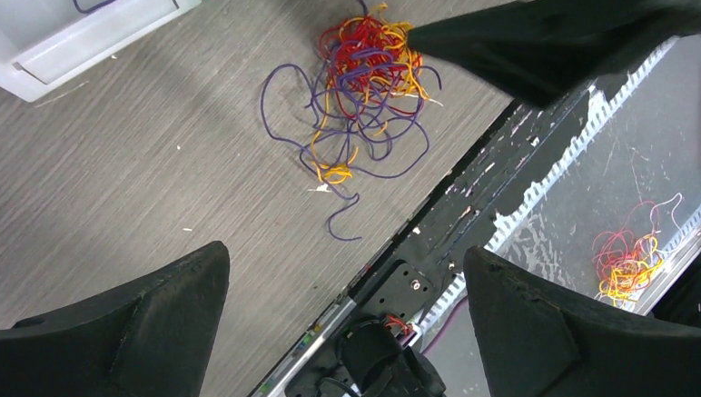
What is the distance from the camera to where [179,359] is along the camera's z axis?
105 millimetres

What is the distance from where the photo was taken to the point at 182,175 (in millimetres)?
310

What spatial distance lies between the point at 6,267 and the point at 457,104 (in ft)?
1.317

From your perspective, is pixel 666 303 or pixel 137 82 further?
pixel 666 303

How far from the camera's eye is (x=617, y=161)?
534mm

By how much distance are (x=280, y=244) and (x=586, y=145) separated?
0.403 meters

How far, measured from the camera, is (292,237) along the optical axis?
0.371 meters

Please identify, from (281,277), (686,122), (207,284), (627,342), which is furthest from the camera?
(686,122)

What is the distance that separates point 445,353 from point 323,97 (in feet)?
1.246

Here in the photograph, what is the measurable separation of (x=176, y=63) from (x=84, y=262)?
0.554 feet

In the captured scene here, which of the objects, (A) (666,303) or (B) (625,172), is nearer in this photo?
(B) (625,172)

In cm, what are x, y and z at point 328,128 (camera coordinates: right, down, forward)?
(-2.0, -6.1, 34.7)

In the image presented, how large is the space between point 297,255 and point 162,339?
28.5cm

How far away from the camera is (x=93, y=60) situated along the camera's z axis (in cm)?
23.3

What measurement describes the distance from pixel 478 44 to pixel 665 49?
479mm

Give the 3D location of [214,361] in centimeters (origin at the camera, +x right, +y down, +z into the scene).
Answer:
(-13.3, 16.0, 38.2)

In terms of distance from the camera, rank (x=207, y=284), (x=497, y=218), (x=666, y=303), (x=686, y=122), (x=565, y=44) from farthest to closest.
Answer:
(x=666, y=303) → (x=686, y=122) → (x=497, y=218) → (x=565, y=44) → (x=207, y=284)

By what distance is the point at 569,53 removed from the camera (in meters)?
0.161

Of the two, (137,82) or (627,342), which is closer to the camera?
(627,342)

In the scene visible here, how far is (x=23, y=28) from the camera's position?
9.46 inches

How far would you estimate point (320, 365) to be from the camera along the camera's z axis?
43.1cm

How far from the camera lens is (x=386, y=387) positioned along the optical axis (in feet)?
1.085

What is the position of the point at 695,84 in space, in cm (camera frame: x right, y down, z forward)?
(48.6, -16.1, 54.8)
